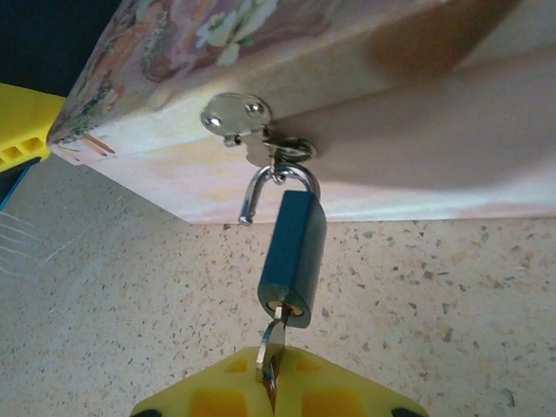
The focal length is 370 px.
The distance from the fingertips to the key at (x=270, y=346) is 1.6 cm.
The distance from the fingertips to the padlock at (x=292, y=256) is 3.1 cm.
